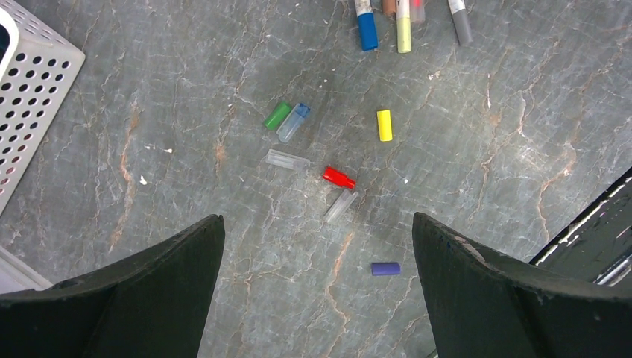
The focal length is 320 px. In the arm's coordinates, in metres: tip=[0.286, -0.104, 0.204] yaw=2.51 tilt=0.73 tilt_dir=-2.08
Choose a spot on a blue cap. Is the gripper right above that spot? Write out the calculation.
Blue cap: pixel (365, 19)
Spot straight below the gripper: (337, 169)
Offset right in the image ≈ 0.026 m
Offset up in the image ≈ 0.143 m
Image right, in the arm's axes = (cos(yaw), sin(yaw)) = (cos(2.51), sin(2.51)) = (-0.807, 0.590)
Image up, in the arm's axes = (-sin(yaw), cos(yaw)) = (-0.590, -0.807)
Move = offset right × image right + offset up × image up = 0.026 × (-0.807, 0.590) + 0.143 × (-0.590, -0.807) = (-0.105, -0.100) m
Target = tip + move = (0.286, -0.104) + (-0.105, -0.100) = (0.181, -0.204) m
Length of the move = √((-0.105)² + (-0.100)²) = 0.145 m
Lined up (within 0.02 m)? 0.145 ≥ 0.02, so no
